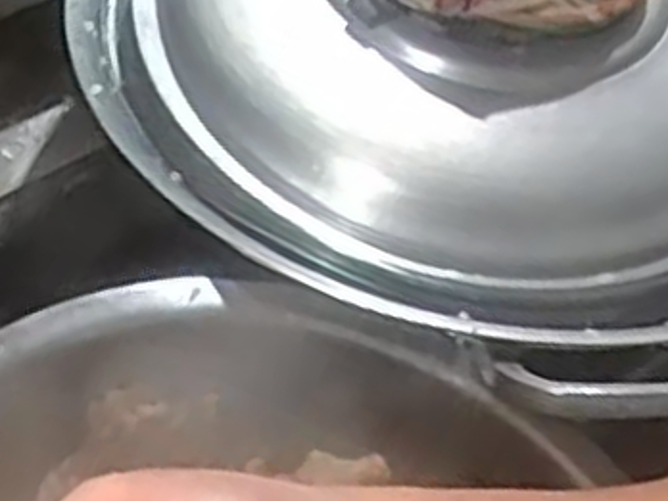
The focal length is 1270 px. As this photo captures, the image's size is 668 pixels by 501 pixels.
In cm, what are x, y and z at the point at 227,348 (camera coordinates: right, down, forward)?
(-5.7, 5.2, 68.5)

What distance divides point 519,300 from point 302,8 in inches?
8.35

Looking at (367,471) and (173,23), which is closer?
(367,471)

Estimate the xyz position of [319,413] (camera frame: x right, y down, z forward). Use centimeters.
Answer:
(-0.8, 8.6, 68.8)

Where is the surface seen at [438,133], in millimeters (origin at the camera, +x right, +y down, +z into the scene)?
(58, -66, 708)

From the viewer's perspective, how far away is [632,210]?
71.5 cm

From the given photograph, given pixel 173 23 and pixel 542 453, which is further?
pixel 173 23

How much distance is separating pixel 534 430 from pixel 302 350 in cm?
12.9

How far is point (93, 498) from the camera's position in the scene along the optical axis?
1.025ft

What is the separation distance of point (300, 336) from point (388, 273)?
0.206 ft

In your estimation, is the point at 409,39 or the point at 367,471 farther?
the point at 409,39

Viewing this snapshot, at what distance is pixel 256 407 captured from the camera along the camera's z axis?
688mm

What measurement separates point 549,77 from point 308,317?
0.646 feet

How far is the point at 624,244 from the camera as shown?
0.716 m

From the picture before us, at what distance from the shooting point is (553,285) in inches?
27.83

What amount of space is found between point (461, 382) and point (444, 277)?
0.057m

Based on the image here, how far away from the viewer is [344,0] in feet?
2.443

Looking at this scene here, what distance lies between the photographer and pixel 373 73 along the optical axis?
28.56 inches

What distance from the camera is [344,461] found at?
0.646 metres

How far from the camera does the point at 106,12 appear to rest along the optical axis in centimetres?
82.5

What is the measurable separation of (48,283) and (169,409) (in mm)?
227
